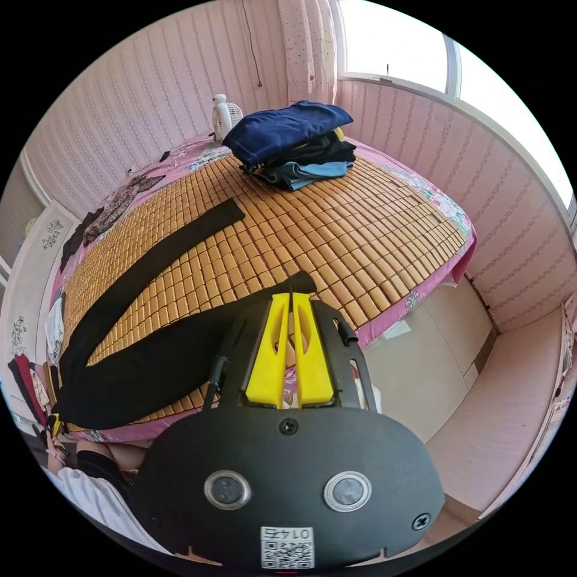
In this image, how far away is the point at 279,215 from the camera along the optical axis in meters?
0.316

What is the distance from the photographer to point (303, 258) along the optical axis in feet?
0.879

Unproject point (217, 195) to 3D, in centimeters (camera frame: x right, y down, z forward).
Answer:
(-19.7, -26.2, 38.4)

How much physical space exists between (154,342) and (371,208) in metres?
0.490

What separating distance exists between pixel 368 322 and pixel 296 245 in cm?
17.0

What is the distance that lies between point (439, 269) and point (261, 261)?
13.07 inches

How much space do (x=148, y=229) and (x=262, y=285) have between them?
43.6cm

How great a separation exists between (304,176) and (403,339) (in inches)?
29.35

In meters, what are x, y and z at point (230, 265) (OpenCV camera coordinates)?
(-0.104, -0.047, 0.278)

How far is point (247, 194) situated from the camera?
36.7 centimetres

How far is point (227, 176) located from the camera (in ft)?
1.407

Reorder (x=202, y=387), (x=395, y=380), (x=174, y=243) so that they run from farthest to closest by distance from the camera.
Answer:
(x=395, y=380)
(x=174, y=243)
(x=202, y=387)

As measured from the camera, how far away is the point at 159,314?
0.827 feet

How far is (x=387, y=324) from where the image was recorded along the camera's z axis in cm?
24.4

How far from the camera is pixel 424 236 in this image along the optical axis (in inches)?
10.49

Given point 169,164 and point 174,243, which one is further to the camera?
point 169,164

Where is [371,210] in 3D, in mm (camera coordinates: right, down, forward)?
(172, -175, 306)

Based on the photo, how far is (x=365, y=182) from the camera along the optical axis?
356 millimetres

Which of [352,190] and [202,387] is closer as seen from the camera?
[202,387]

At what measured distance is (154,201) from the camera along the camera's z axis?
451 mm

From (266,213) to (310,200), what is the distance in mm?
98

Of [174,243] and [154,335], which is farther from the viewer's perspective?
[174,243]

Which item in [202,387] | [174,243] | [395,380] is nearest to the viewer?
[202,387]
